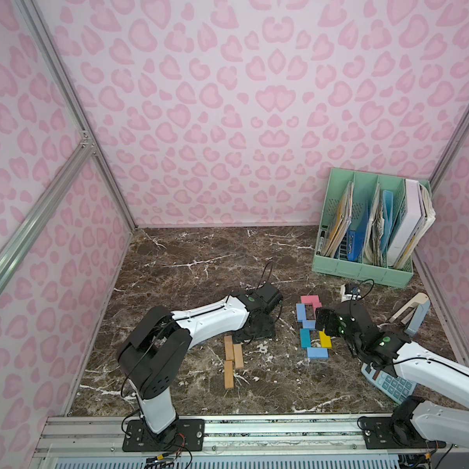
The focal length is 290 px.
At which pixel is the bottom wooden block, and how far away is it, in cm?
(229, 371), 85.2 cm
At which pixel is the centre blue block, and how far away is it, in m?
(312, 352), 0.880 m
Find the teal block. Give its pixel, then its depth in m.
(305, 333), 0.920 m
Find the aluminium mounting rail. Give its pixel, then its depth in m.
(73, 436), 0.756 m
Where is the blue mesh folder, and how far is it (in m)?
(355, 247), 1.144 m
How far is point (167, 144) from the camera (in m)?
0.997
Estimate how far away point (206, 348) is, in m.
0.904
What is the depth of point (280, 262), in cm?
111.5
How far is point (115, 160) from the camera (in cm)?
103.5
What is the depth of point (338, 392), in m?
0.817
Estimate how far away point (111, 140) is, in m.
0.982
